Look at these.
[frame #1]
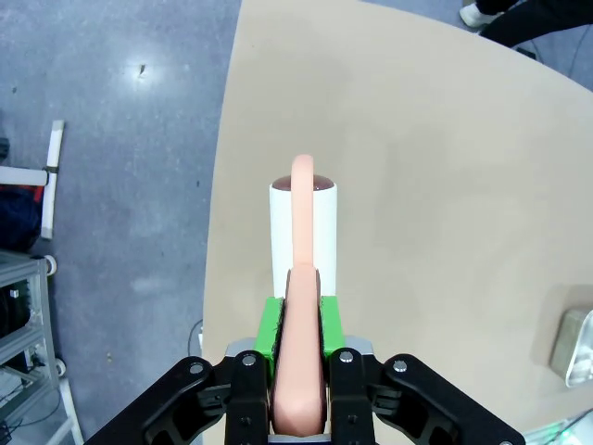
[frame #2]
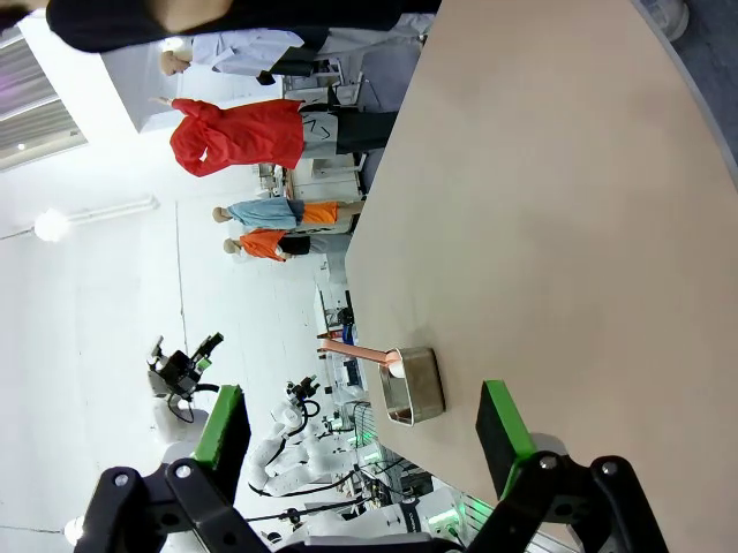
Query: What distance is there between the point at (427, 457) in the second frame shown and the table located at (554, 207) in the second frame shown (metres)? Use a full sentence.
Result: The vector from the point at (427, 457) in the second frame shown to the table located at (554, 207) in the second frame shown has a length of 0.583 m.
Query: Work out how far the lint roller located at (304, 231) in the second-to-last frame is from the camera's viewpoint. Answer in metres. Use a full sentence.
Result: The depth at the lint roller located at (304, 231) in the second-to-last frame is 0.173 m.
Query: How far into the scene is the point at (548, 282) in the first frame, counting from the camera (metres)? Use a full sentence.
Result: The camera is separated from the point at (548, 282) in the first frame by 0.386 m.
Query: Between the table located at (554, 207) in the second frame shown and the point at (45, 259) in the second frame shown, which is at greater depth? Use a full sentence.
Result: Comparing the point at (45, 259) in the second frame shown and the table located at (554, 207) in the second frame shown, the more distant object is the point at (45, 259) in the second frame shown.
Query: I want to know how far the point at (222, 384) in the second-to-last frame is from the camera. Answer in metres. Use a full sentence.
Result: Seen from the camera, the point at (222, 384) in the second-to-last frame lies at a depth of 0.101 m.
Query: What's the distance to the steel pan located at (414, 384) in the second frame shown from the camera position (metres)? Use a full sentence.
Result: The steel pan located at (414, 384) in the second frame shown appears at a camera distance of 0.602 m.
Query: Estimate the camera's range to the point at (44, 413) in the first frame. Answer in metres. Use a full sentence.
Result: The distance between the lens and the point at (44, 413) in the first frame is 1.049 m.
